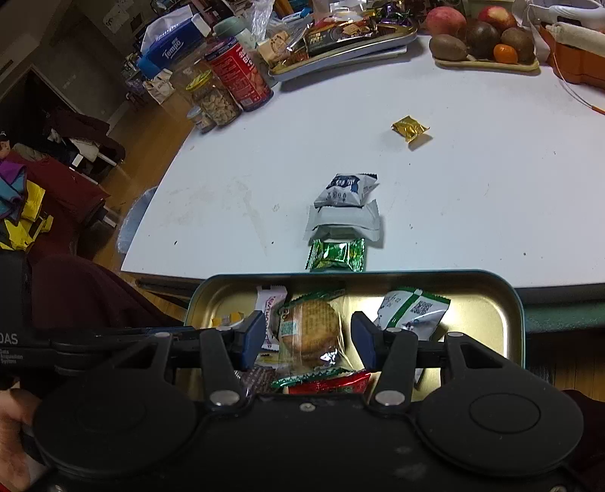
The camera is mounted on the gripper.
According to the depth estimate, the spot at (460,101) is 31cm from the camera.
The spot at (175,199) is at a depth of 50cm.
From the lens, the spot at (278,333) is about 24cm away.
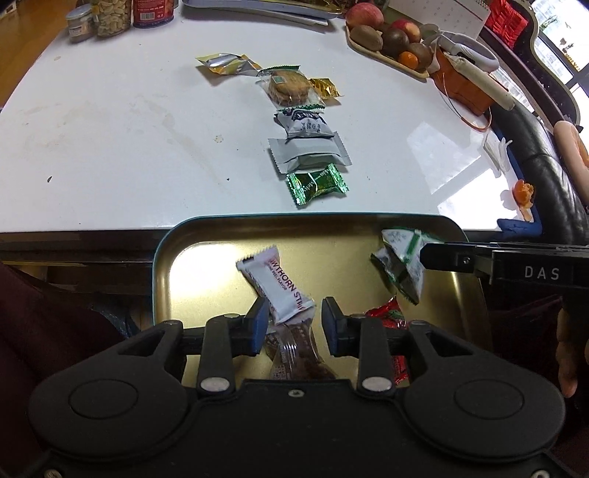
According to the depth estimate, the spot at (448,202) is 34cm from the camera.
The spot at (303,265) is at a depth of 24cm.
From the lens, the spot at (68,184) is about 20cm away.
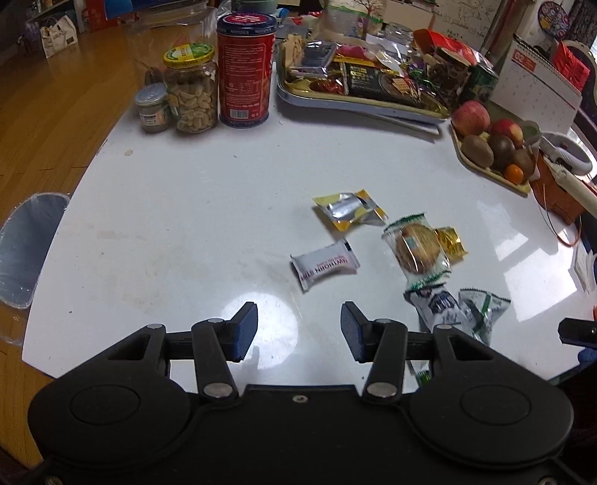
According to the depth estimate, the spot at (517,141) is 40cm from the camera.
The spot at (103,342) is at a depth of 21cm.
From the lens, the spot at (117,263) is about 25cm away.
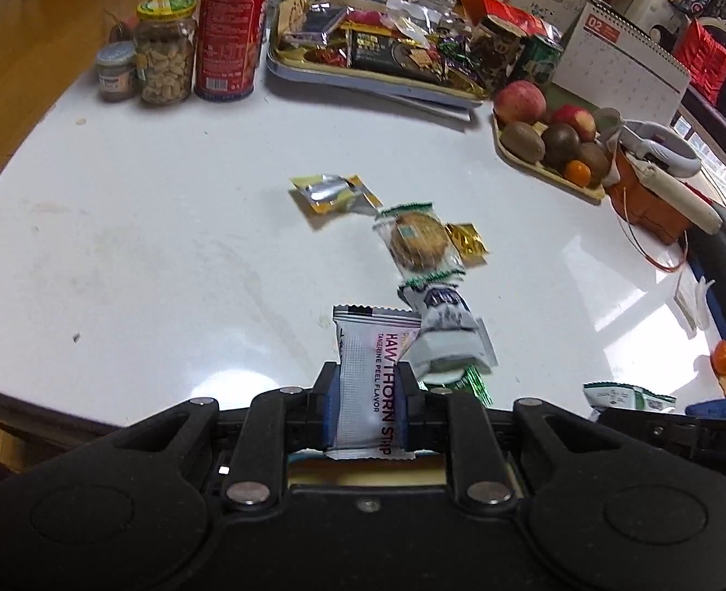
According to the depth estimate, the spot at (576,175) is 50cm from the camera.
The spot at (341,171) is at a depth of 41cm.
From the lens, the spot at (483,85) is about 51cm away.
